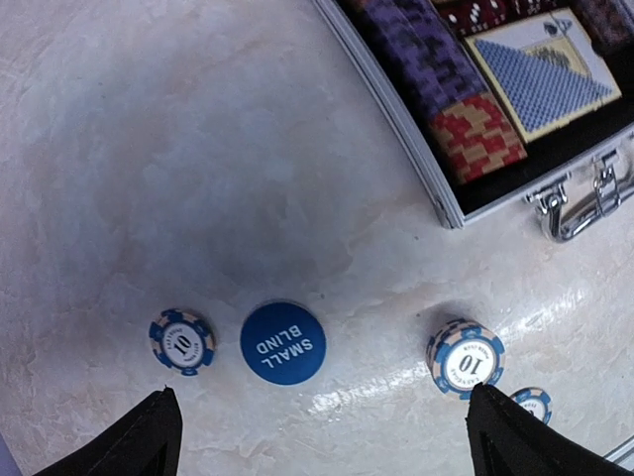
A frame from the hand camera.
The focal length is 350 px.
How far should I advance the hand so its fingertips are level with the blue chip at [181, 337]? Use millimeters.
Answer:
85
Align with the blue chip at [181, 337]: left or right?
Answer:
left
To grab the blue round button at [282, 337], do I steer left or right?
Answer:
left
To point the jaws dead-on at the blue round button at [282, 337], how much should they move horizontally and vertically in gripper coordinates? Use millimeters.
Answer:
left by 20, down by 45
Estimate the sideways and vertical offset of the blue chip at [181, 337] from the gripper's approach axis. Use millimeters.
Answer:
left by 82, down by 50
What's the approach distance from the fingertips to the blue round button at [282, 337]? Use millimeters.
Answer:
83
